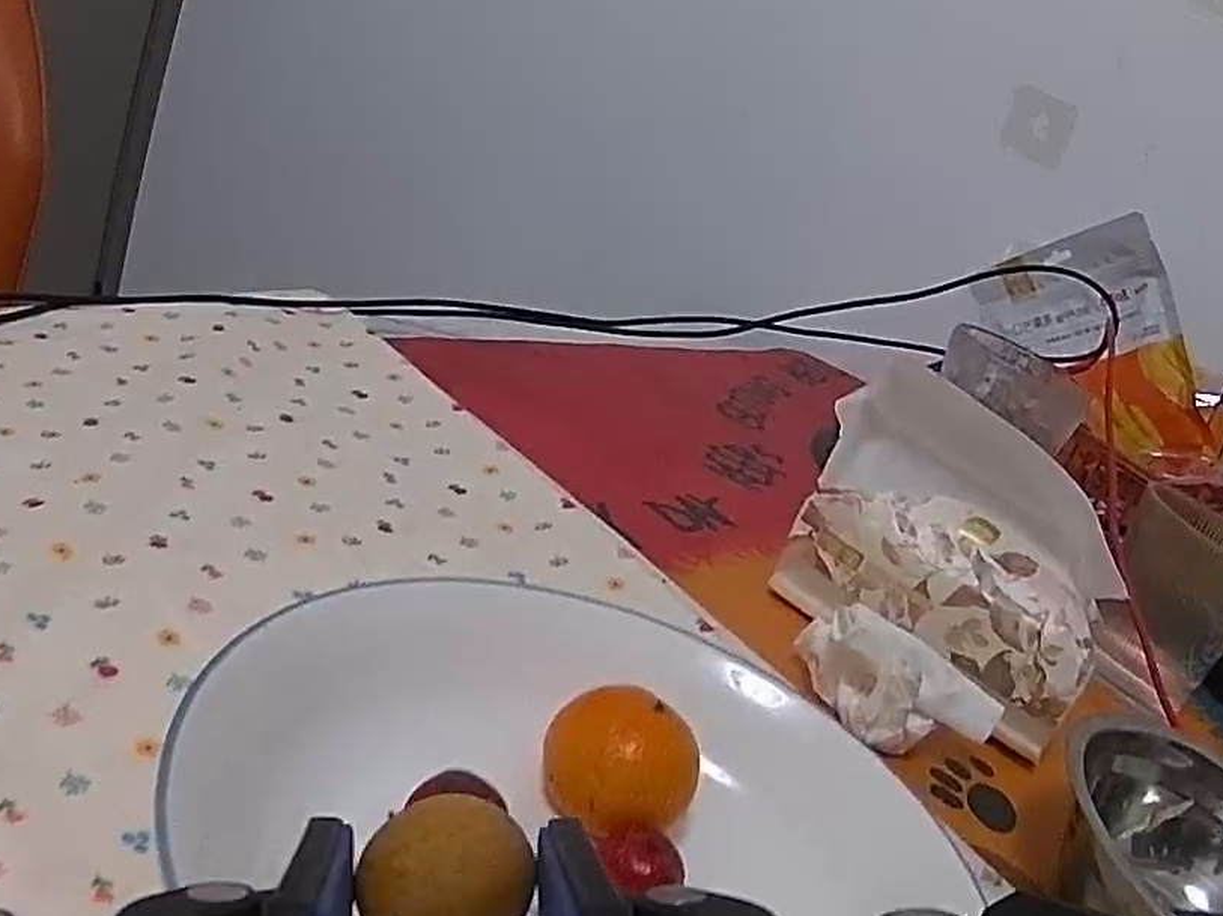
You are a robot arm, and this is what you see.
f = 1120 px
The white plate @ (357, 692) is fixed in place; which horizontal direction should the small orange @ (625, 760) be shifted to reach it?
left

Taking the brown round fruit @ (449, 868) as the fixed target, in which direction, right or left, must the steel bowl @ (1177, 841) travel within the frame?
left

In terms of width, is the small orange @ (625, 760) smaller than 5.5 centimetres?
yes

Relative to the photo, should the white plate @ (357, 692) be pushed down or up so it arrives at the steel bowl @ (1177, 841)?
down

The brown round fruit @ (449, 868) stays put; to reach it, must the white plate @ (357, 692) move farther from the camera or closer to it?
closer

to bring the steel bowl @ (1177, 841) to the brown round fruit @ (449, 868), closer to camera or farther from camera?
closer

